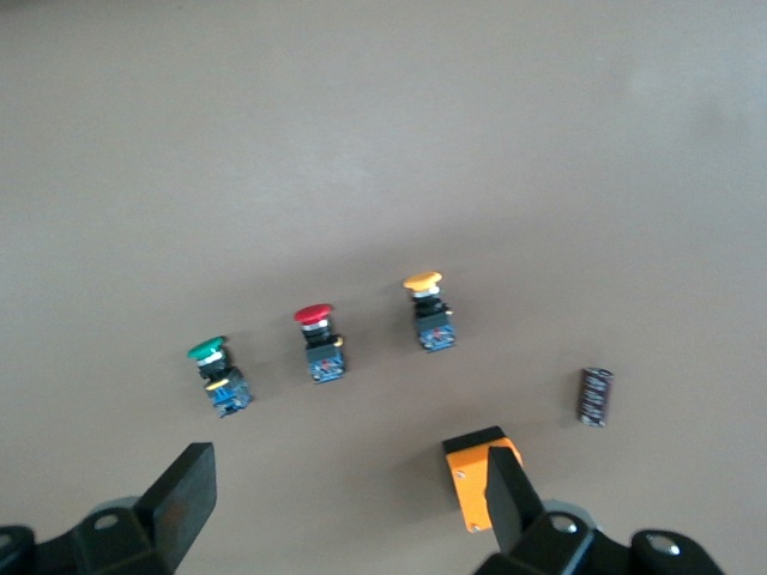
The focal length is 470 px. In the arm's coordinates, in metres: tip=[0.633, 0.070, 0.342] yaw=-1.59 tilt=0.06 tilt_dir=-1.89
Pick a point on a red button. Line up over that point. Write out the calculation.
Red button: pixel (313, 314)
Spot straight below the gripper: (356, 303)
Error right in the picture ≈ -0.045 m
Error up in the picture ≈ -0.007 m
Picture right, in the arm's axes = (cos(yaw), sin(yaw)) = (cos(-1.59), sin(-1.59)) = (-0.019, -1.000)
Picture up, in the arm's axes = (-sin(yaw), cos(yaw)) = (1.000, -0.019)
Move = error right × picture right + error up × picture up = -0.045 × (-0.019, -1.000) + (-0.007) × (1.000, -0.019) = (-0.006, 0.045) m
New position = tip + move = (0.633, 0.070) + (-0.006, 0.045) = (0.627, 0.115) m
Length of the move = √((-0.006)² + 0.045²) = 0.045 m
Lined up already (within 0.02 m)? 0.045 ≥ 0.02, so no
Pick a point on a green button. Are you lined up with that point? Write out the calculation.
Green button: pixel (211, 346)
Spot straight below the gripper: (356, 303)
Error right in the picture ≈ -0.150 m
Error up in the picture ≈ -0.038 m
Picture right, in the arm's axes = (cos(yaw), sin(yaw)) = (cos(-1.59), sin(-1.59)) = (-0.019, -1.000)
Picture up, in the arm's axes = (-sin(yaw), cos(yaw)) = (1.000, -0.019)
Move = error right × picture right + error up × picture up = -0.150 × (-0.019, -1.000) + (-0.038) × (1.000, -0.019) = (-0.035, 0.151) m
New position = tip + move = (0.633, 0.070) + (-0.035, 0.151) = (0.598, 0.221) m
Length of the move = √((-0.035)² + 0.151²) = 0.155 m
Lined up (within 0.02 m)? 0.155 ≥ 0.02, so no
